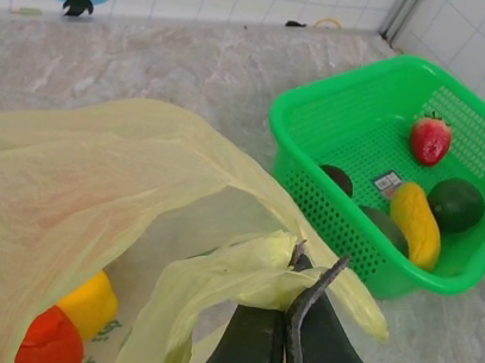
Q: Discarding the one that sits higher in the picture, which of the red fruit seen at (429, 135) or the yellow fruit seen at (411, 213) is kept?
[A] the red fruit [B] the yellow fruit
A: [B] the yellow fruit
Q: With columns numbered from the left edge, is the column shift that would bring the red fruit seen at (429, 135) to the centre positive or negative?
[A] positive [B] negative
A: [B] negative
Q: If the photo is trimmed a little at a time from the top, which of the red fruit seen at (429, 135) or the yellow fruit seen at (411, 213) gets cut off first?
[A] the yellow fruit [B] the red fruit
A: [B] the red fruit
